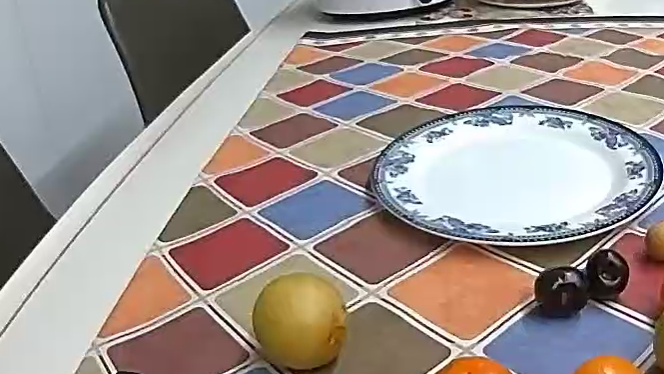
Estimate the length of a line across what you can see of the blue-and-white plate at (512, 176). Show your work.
True size ≈ 21.6 cm
Opposite edges: (371, 175), (662, 175)
Size in pixels = 662 - 371 = 291 px
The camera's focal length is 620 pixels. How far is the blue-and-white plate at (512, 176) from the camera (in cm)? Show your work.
Distance = focal length * true size / size in pixels = 620 * 21.6 / 291 = 46.0 cm
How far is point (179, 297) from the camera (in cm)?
37.0
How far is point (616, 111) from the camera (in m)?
0.563
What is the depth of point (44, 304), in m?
0.370
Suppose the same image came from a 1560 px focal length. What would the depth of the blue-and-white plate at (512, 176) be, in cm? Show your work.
Distance = focal length * true size / size in pixels = 1560 * 21.6 / 291 = 115.8 cm
